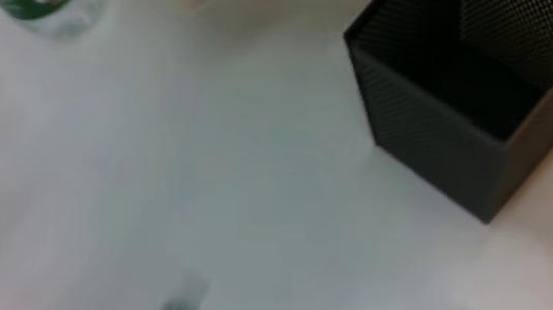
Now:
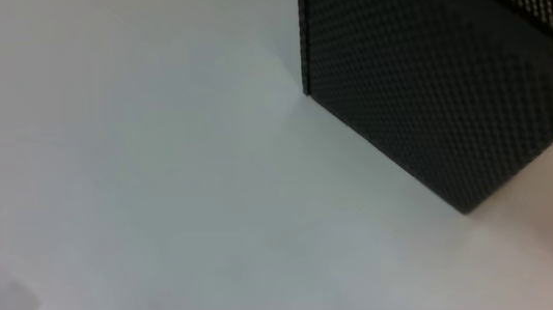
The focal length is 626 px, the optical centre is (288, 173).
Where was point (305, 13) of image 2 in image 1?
[365, 102]
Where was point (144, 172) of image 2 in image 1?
[272, 200]
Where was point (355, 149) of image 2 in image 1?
[409, 182]
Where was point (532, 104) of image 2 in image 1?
[481, 155]
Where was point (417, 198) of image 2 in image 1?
[452, 214]
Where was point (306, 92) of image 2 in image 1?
[376, 144]
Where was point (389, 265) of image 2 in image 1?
[432, 259]
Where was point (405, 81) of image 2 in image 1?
[424, 141]
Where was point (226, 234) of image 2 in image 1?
[324, 239]
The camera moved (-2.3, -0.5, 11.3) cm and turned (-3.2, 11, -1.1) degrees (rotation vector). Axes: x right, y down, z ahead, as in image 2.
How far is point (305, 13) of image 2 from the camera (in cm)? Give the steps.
In image 1: (365, 102)
Lens distortion: small
Corrected for the turn = (365, 102) rotated by (3.2, -11, 1.1) degrees = (246, 67)
Disparity in x = 246 - 305 = -59 px
Pixels from centre = 246 - 288 = -42 px
Depth = (focal length · move right - pixels from centre · move ahead) / disparity = (626 · (-2.3) - (-42) · 11.3) / (-59) = (-1439.8 - (-474.6)) / (-59) = -965.2 / (-59) = 16.4 cm
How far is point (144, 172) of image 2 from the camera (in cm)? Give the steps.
In image 1: (272, 200)
Lens distortion: small
Corrected for the turn = (272, 200) rotated by (3.2, -11, 1.1) degrees = (149, 164)
Disparity in y = 164 - 172 = -8 px, too small to triangulate
Depth by eye ≈ 21.8 cm
